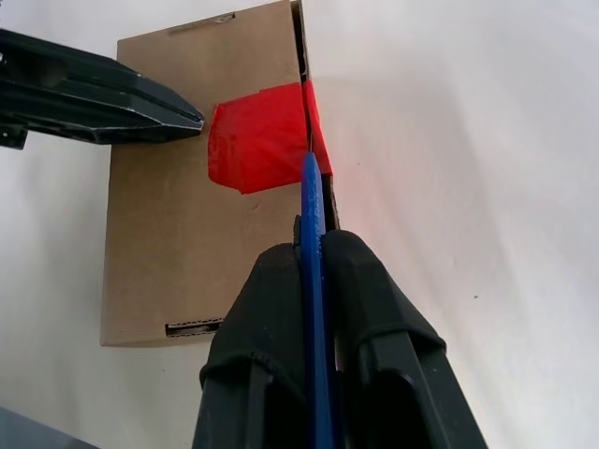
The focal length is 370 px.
**How far from the camera would you say pixel 413,219 is?**
roughly 7.8 inches

**Can you tell me which is farther away, pixel 460,269 or the blue cutter at 312,200?**
pixel 460,269

**Which of pixel 163,295 and pixel 503,318 is the camera farther from?**
pixel 503,318

**Give the 3D distance separating the blue cutter at 312,200 and pixel 484,127.**
roughly 6.1 inches

